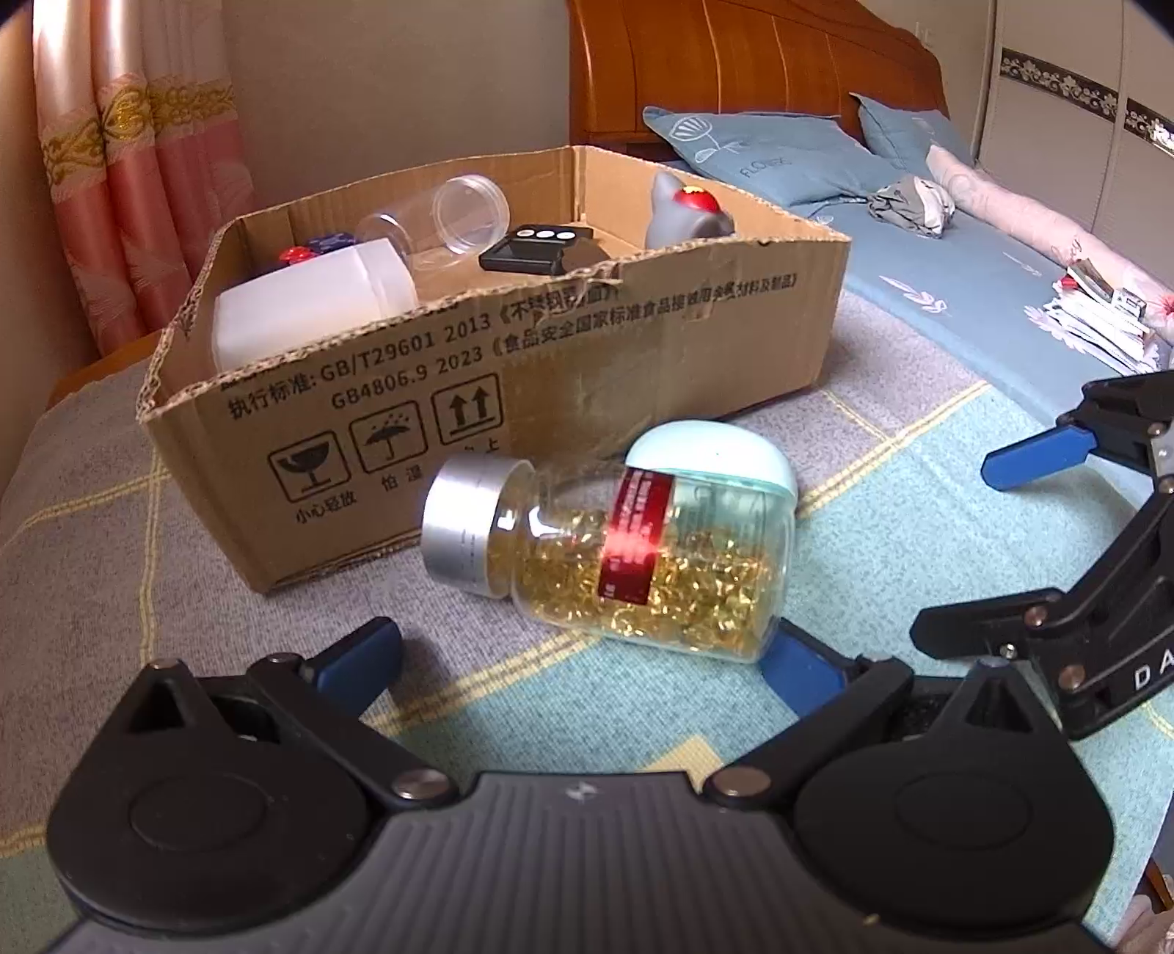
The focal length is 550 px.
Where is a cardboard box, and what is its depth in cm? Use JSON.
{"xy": [307, 459], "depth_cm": 13.7}
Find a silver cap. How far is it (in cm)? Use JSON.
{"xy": [467, 488], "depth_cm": 14.1}
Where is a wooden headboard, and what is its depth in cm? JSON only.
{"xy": [674, 54], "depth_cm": 95.2}
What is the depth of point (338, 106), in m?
0.838
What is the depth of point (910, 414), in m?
0.238
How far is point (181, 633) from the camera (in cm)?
14.8
